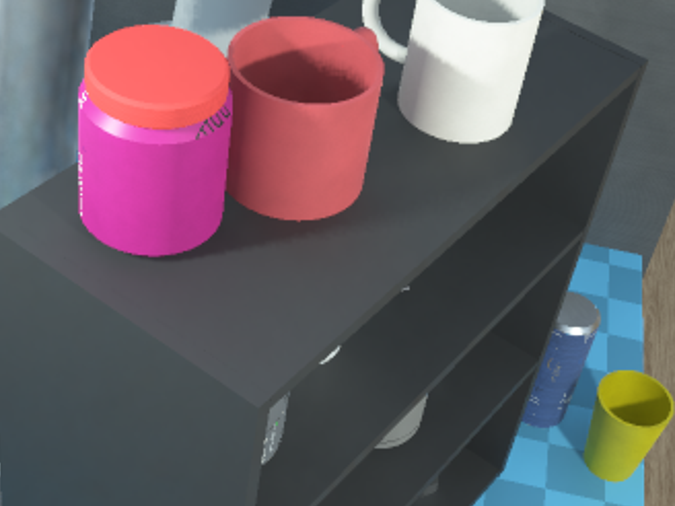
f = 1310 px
Which one is farther, camera-wise: the cup at [622, 441] or the mug at [301, 140]?

the cup

What's the distance between pixel [492, 457] and the mug at [301, 140]? Say it as you would aloud.

fifty-six centimetres

If you measured straight from pixel [474, 161] to the cup at [622, 441] with a ruler, what would you get? Say it as you would aloud.

forty-five centimetres

what is distance between pixel [31, 97] and pixel [558, 375]
Say it as you would aloud.

fifty-three centimetres

From this vantage point, how far off is pixel [558, 375]? Say it as you would aloud.

one hundred sixteen centimetres

What depth would a depth sensor at the camera report for pixel [492, 457]? Say it as you would aloud.

one hundred sixteen centimetres

If I'm looking through this camera, how far away is pixel [188, 159]? Say it as you would aloud.

sixty-three centimetres

What's the z-distance of pixel [474, 161] from the camera? Say it as you would aloud.

seventy-seven centimetres

